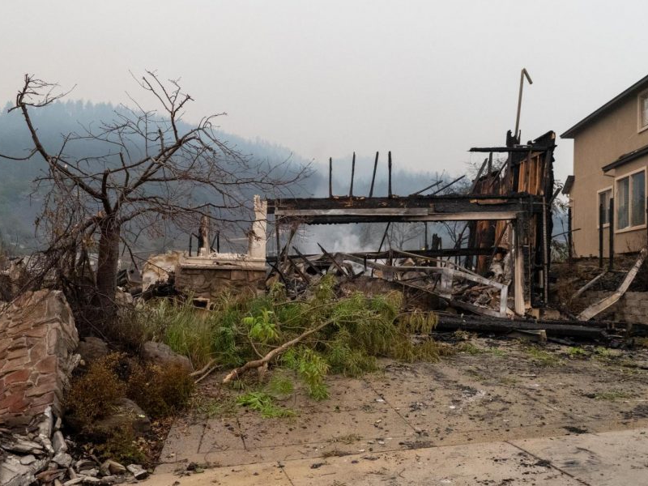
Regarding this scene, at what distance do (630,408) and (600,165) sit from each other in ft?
58.5

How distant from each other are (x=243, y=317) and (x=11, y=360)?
3.08 meters

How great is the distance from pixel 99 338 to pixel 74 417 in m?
1.99

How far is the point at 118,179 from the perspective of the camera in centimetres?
714

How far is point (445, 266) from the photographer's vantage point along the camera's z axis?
1345 centimetres

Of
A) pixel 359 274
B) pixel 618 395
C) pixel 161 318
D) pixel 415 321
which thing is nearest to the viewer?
pixel 618 395

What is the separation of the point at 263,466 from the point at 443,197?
9.42 m

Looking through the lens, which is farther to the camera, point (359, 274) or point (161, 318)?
point (359, 274)

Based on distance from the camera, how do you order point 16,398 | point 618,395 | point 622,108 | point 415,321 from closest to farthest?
1. point 16,398
2. point 618,395
3. point 415,321
4. point 622,108

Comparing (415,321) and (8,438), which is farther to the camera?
(415,321)

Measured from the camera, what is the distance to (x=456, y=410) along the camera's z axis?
18.1 feet

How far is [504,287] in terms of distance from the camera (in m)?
12.1

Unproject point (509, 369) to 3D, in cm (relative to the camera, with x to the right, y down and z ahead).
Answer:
(266, 181, 751)

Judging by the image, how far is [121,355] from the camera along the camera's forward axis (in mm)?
6131

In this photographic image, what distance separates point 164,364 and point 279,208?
6.16m

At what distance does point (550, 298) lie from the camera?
14343 millimetres

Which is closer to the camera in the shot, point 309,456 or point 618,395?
point 309,456

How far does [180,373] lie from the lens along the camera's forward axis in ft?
18.6

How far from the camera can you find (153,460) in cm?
437

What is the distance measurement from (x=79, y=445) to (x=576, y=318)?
433 inches

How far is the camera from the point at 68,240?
20.7 feet

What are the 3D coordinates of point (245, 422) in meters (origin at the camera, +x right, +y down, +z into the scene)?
(-0.78, 1.78, 5.16)

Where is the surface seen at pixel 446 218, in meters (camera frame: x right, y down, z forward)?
(2.92, -0.59, 12.47)
